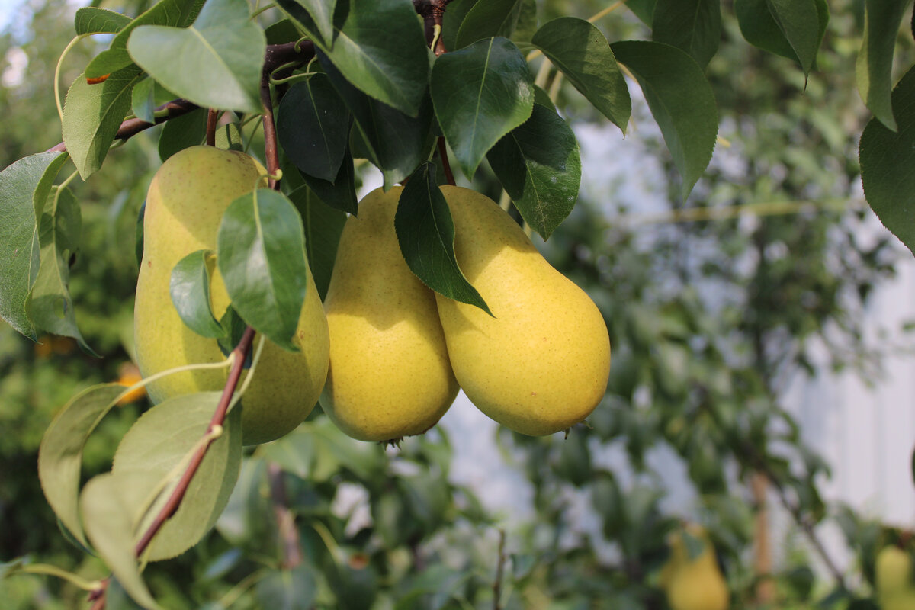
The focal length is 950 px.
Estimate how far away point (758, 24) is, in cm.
44.0
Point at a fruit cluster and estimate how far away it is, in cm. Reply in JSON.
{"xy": [380, 318], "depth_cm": 39.2}
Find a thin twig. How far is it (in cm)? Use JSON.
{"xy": [201, 451], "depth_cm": 29.2}
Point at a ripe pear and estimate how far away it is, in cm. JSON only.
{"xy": [161, 325], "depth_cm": 35.2}
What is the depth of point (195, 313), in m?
0.315
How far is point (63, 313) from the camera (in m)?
0.399
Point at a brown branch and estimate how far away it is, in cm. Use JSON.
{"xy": [187, 106], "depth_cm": 38.9}
